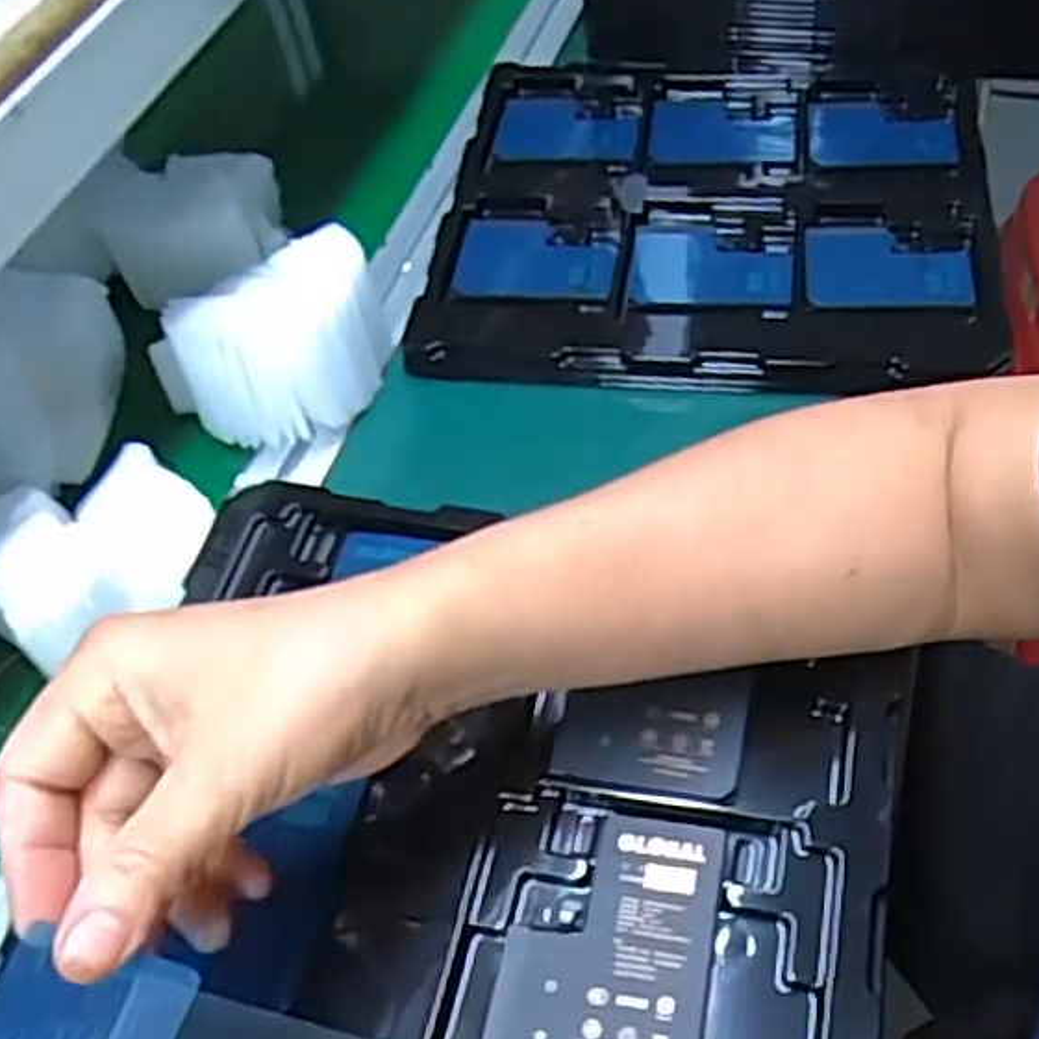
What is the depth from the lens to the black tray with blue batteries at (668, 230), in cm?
64.5
